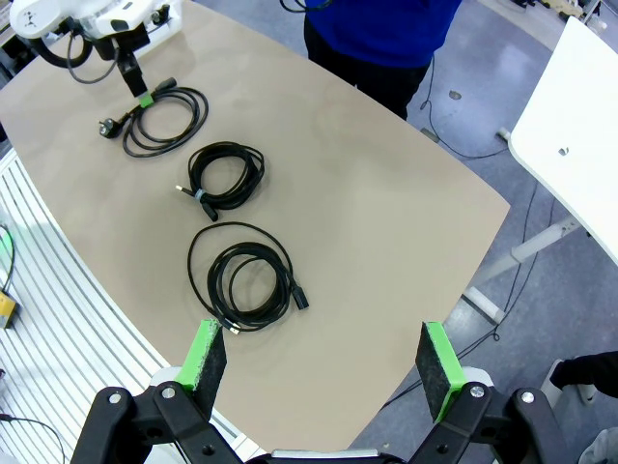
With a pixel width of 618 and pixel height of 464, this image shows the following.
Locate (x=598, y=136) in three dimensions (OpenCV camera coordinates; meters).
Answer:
(0.805, -0.287, 0.709)

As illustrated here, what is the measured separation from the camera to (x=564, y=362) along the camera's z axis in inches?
49.05

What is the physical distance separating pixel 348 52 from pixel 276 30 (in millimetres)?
1551

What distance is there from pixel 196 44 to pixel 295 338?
0.671 metres

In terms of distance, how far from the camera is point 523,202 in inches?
64.36

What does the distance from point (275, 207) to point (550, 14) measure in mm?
3978

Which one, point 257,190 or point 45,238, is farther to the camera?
point 45,238

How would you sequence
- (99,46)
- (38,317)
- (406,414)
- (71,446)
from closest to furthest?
(99,46) < (71,446) < (38,317) < (406,414)

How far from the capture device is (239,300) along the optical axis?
50.8 cm

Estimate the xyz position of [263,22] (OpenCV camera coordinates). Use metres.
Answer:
(-0.318, -1.457, 2.037)

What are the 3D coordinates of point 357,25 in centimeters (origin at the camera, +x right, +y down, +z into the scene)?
(10.6, -47.9, 68.2)

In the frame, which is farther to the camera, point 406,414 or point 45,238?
point 406,414

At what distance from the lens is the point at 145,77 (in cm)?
65.5

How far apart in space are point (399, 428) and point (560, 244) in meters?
1.276

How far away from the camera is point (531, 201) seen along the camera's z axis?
5.377ft

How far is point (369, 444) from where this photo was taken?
123.6cm

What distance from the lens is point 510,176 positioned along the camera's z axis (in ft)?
5.533

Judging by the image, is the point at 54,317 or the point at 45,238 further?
the point at 45,238

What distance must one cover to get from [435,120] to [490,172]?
0.412 m

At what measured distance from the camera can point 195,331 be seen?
1.597ft

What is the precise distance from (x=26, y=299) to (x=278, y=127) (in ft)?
2.259

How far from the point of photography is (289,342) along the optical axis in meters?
0.492

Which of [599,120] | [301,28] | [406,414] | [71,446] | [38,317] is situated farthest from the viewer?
[301,28]
